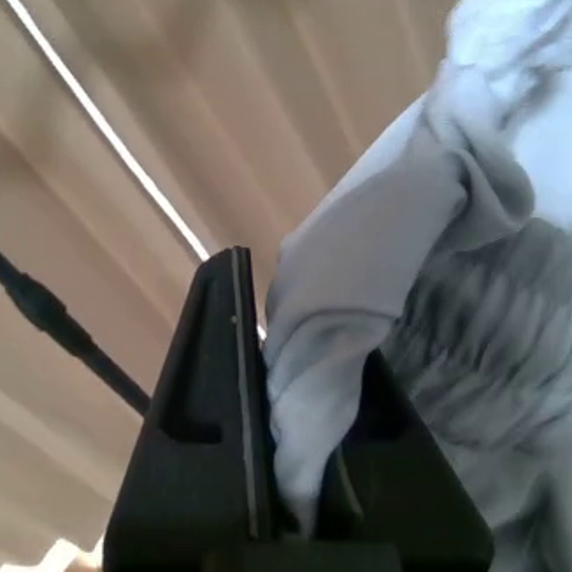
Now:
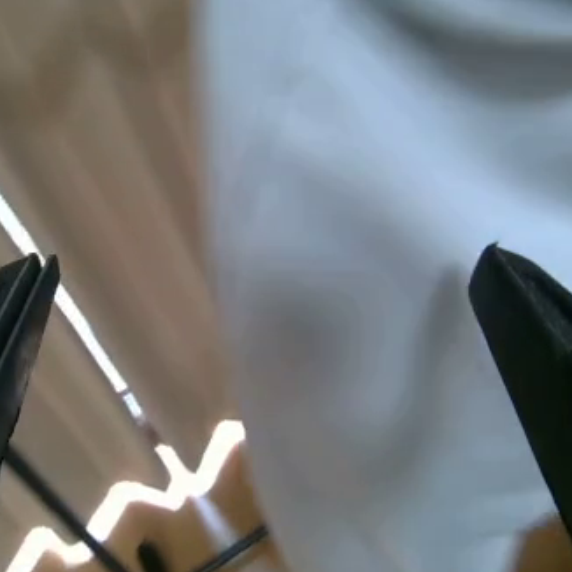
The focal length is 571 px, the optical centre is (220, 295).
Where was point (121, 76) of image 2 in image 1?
[254, 16]
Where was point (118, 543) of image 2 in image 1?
hidden
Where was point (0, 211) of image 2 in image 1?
[138, 174]
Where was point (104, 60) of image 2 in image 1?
[235, 1]
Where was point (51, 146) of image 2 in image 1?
[184, 102]
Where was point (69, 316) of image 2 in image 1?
hidden
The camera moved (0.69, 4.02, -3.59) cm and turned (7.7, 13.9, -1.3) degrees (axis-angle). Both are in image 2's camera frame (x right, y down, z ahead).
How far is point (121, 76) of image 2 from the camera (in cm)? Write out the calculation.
Same point in image 1: (254, 16)
Lens distortion: small
Corrected for the turn = (254, 16) rotated by (-7.7, -13.9, 1.3) degrees = (121, 102)
Parallax in y = 102 − 76 = 26 px
Pixels from centre = 102 − 295 = -193 px
Depth = (focal length × move down − pixels from centre × move ahead) ÷ parallax = (571 × 4.02 − (-193) × (-3.59)) ÷ 26 = (2295.42 − 692.87) ÷ 26 = 1602.55 ÷ 26 = 61.6 cm
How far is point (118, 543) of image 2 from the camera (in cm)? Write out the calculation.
Same point in image 1: hidden, so can't triangulate
Depth ≈ 103.9 cm
